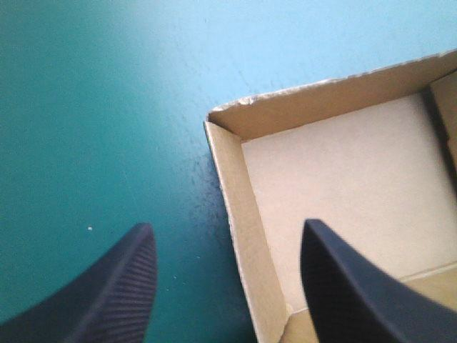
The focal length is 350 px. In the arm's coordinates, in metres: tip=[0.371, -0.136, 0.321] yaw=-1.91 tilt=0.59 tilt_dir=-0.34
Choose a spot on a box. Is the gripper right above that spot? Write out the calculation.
Box: at (353, 153)
Spot straight below the gripper: (228, 238)
Gap right in the image ≈ 0.134 m
Gap up in the image ≈ 0.084 m
Image right, in the arm's axes = (cos(yaw), sin(yaw)) = (cos(-1.91), sin(-1.91)) = (-0.333, -0.943)
Image up, in the arm's axes = (-sin(yaw), cos(yaw)) = (0.943, -0.333)
Move = gap right × image right + gap up × image up = 0.134 × (-0.333, -0.943) + 0.084 × (0.943, -0.333) = (0.035, -0.154) m
Target = tip + move = (0.371, -0.136) + (0.035, -0.154) = (0.406, -0.290) m
Distance to move = √(0.035² + (-0.154)²) = 0.158 m
Lined up (within 0.02 m)? 0.158 ≥ 0.02, so no
